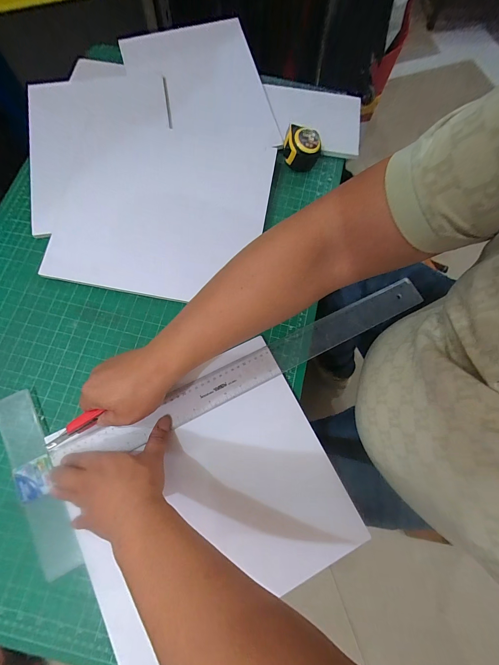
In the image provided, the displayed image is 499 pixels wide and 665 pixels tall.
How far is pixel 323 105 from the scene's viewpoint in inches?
24.88

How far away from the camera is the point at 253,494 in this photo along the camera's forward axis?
36.1cm

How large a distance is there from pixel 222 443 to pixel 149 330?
209 millimetres

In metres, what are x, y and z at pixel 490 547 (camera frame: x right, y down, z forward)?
(0.169, 0.151, 0.187)

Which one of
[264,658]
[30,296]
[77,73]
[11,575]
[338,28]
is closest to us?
[264,658]

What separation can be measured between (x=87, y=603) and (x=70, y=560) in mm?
55

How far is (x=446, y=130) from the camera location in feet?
0.71

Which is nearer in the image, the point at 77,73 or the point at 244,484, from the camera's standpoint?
the point at 244,484

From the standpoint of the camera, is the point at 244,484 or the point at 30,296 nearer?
the point at 244,484

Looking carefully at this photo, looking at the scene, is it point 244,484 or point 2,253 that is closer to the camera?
point 244,484

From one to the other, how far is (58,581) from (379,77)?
1388 mm

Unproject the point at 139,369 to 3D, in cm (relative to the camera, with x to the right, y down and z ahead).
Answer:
(-12.5, 4.3, 30.6)

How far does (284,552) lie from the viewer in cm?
34.5

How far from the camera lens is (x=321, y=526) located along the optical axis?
35.2 cm

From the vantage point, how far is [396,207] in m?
0.24

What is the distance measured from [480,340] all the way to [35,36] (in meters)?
1.16

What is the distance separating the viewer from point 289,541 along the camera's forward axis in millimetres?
350

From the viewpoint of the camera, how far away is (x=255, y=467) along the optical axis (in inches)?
14.66

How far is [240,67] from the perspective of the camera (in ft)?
2.06

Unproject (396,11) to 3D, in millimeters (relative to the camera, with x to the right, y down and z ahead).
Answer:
(371, -807, 787)

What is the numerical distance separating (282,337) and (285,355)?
0.03m

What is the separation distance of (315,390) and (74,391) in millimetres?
758

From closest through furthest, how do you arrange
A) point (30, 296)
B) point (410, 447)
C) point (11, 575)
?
point (410, 447) → point (11, 575) → point (30, 296)
